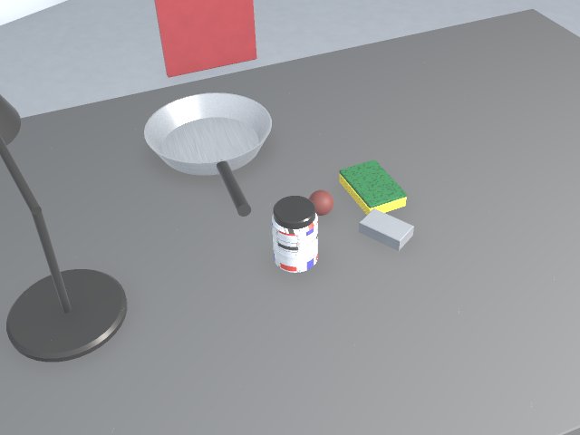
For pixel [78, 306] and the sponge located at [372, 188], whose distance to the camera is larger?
the sponge located at [372, 188]
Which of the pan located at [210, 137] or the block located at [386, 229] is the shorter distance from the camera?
the block
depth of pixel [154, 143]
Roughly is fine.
approximately 49 inches
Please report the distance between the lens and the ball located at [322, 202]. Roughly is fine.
approximately 43 inches
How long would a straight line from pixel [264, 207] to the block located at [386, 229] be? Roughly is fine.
approximately 9 inches
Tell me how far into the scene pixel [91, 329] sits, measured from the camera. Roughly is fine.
approximately 36 inches
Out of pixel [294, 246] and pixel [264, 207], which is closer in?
pixel [294, 246]
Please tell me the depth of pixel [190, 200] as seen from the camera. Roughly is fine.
approximately 45 inches
